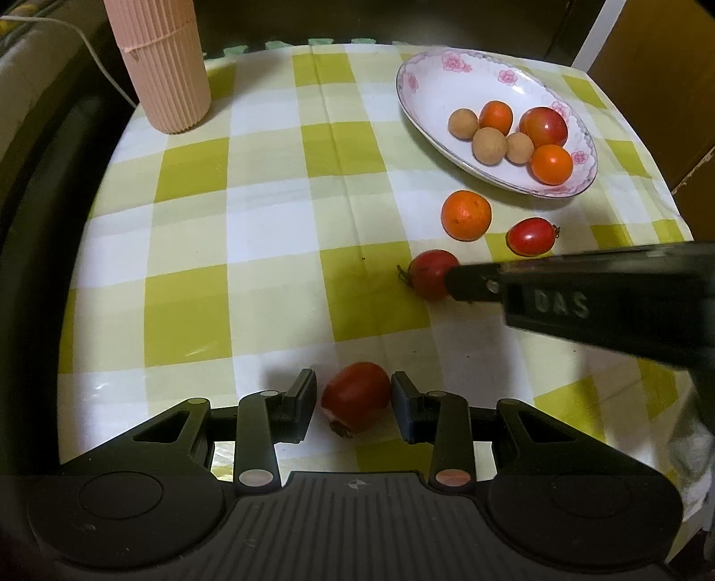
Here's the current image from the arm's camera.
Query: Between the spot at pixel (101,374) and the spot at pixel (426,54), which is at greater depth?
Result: The more distant is the spot at pixel (426,54).
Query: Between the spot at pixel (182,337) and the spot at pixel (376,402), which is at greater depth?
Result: The more distant is the spot at pixel (182,337).
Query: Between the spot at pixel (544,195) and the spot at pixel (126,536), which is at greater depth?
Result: The more distant is the spot at pixel (544,195).
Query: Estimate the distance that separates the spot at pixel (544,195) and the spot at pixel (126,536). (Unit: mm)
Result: I'd say 251 mm.
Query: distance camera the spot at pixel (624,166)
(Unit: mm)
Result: That's 259 mm.
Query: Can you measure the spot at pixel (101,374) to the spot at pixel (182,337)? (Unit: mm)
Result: My estimate is 61 mm.
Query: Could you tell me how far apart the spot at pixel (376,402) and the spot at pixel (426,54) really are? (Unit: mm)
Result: About 285 mm.
